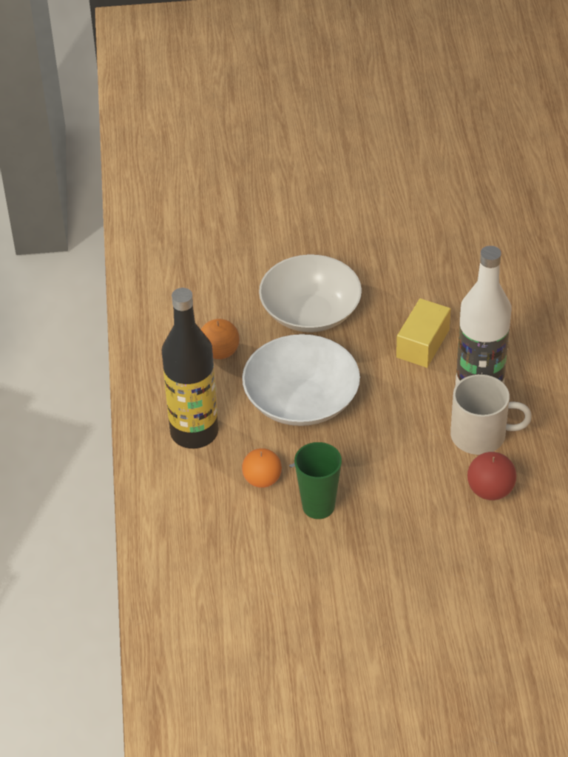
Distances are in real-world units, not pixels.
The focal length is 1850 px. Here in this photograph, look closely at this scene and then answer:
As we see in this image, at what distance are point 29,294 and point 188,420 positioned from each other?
1.49 meters

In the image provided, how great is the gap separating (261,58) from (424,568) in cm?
121.7

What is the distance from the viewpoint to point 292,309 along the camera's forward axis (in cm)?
305.9

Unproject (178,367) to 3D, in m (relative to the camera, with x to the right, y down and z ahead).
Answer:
(-0.155, -0.016, 2.732)

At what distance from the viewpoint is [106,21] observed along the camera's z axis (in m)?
3.59

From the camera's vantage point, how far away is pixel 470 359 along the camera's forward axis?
9.321ft

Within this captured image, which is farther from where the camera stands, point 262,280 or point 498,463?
point 262,280

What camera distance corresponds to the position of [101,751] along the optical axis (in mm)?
3425

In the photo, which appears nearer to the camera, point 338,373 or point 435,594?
point 435,594

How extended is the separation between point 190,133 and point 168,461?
0.77 meters

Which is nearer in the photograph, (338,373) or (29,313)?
(338,373)

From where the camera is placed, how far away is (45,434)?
3941mm

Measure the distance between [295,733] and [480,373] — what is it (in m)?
0.66

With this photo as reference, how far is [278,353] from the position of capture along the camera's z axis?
2.96 metres

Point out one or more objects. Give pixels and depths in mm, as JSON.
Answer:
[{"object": "block", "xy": [423, 333], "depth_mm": 2949}, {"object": "bowl", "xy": [301, 379], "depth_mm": 2955}]

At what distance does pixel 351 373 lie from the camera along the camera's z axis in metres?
2.92

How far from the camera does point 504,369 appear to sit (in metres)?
2.88

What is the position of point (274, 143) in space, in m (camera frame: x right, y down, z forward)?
(-0.017, -0.425, 3.344)
